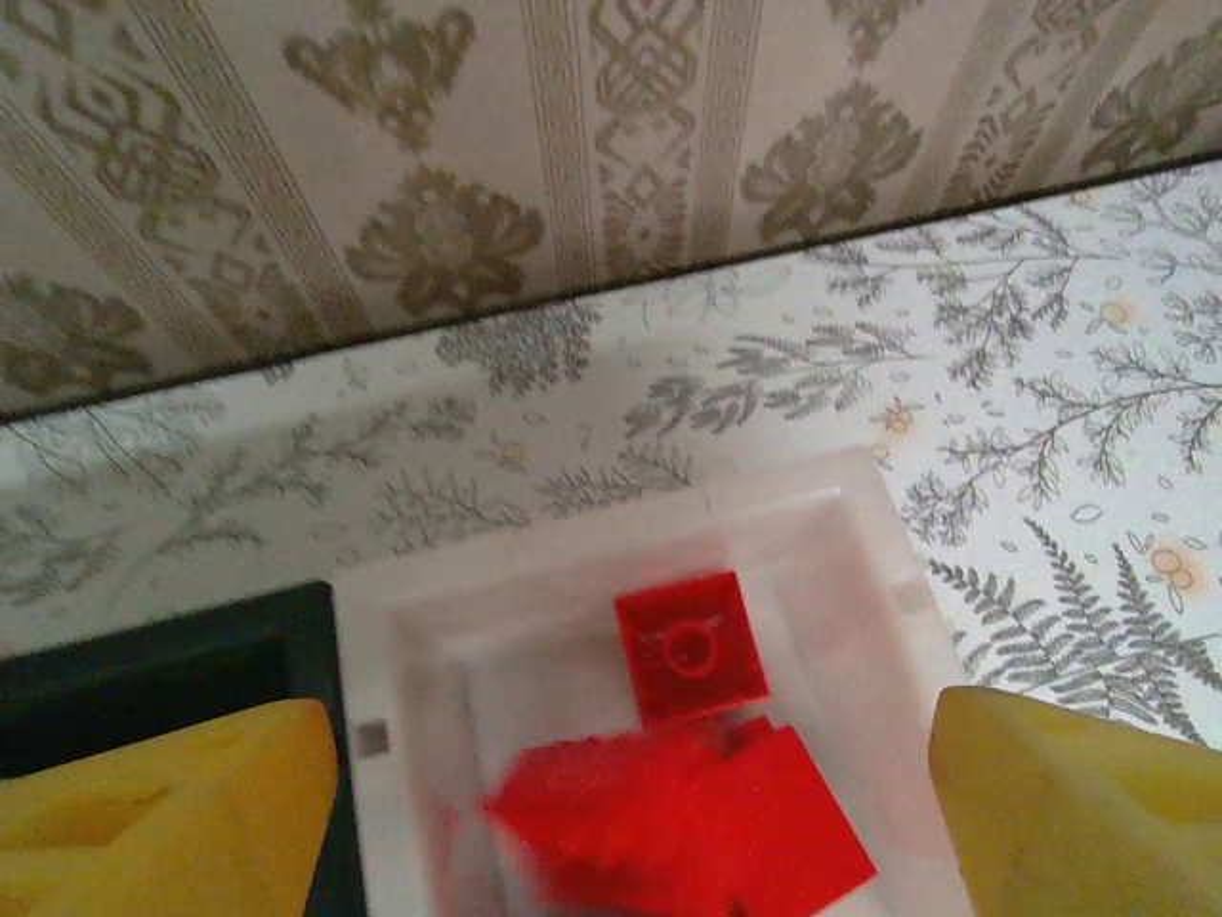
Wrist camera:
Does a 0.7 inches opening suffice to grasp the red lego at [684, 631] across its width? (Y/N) N
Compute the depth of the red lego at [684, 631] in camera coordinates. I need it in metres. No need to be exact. Estimated at 0.18 metres.
